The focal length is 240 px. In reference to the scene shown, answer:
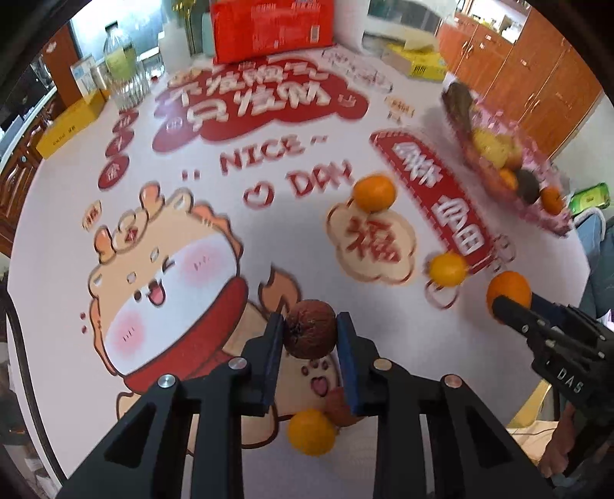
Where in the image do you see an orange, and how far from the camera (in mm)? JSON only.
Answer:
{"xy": [312, 432], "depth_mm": 122}

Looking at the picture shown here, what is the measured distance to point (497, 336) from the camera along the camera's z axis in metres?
0.179

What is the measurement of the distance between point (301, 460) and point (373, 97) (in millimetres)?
467

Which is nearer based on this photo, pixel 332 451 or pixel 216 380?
pixel 216 380

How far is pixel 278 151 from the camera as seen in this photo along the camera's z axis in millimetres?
239

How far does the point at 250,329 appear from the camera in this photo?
6.71 inches

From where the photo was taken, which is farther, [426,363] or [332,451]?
[426,363]

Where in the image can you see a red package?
(272, 27)

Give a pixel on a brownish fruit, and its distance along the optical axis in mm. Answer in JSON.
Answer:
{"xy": [341, 413], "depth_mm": 131}

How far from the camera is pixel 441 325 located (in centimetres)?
18.2

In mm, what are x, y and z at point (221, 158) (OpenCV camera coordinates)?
(-92, -112, 230)

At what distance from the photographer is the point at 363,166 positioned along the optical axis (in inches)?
9.43

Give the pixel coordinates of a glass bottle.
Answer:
(122, 73)

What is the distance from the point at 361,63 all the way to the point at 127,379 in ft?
2.088

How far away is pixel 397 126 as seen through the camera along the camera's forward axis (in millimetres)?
278

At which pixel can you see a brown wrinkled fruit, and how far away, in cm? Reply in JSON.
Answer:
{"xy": [310, 333], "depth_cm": 11.0}

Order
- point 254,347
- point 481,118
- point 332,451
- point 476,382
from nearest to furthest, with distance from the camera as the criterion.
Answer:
point 254,347 → point 332,451 → point 476,382 → point 481,118

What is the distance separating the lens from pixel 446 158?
0.265 metres

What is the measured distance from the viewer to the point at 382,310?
0.184 metres

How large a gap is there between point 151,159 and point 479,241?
0.404 meters

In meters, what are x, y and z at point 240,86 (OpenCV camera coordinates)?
(-0.106, -0.282, 0.295)

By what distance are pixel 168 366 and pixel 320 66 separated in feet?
1.681
